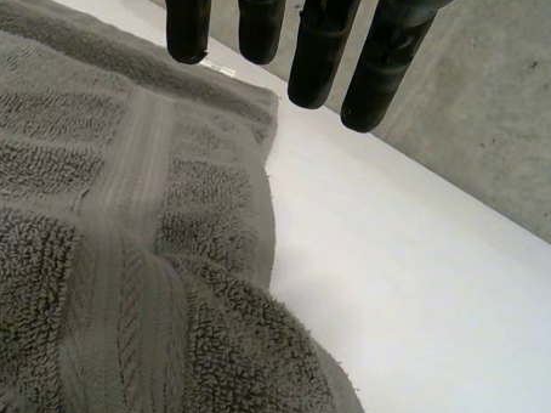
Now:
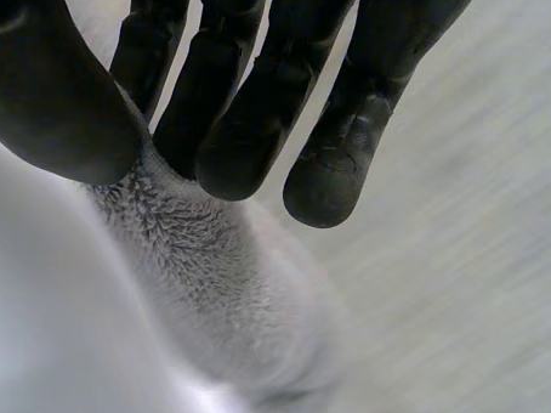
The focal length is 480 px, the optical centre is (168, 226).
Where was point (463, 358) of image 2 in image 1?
out of view
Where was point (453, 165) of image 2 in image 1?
out of view
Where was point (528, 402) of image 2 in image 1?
out of view
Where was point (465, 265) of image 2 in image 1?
out of view
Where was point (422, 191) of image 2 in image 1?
out of view
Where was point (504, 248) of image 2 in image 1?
out of view
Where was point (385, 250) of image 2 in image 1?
out of view
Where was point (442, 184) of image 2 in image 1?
out of view
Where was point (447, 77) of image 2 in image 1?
out of view
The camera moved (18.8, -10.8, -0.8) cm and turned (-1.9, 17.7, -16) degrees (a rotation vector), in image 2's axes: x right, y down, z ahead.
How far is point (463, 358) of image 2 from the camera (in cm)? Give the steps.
Match in image 1: out of view, so can't triangulate
Depth by eye ~ 51.4 cm
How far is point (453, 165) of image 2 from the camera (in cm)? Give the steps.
Match in image 1: out of view, so can't triangulate
Depth by eye ~ 51.6 cm
